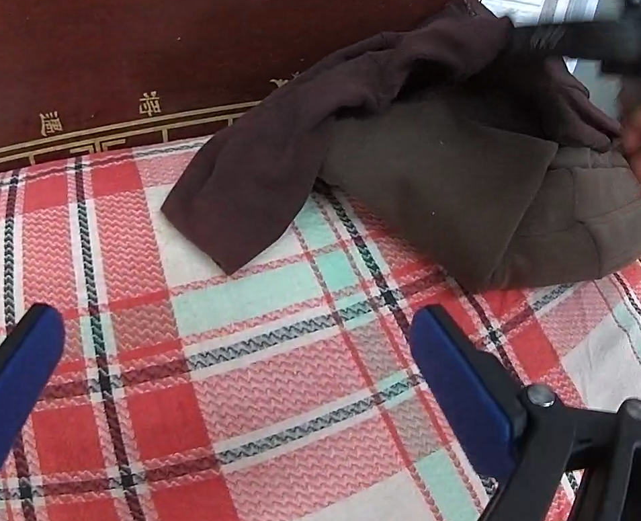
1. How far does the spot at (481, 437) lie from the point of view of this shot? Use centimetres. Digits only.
7.8
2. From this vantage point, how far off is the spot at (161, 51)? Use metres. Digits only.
0.233
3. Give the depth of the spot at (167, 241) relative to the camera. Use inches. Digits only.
9.8
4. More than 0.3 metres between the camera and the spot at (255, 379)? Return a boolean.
false
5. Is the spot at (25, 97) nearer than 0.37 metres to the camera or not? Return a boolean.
true
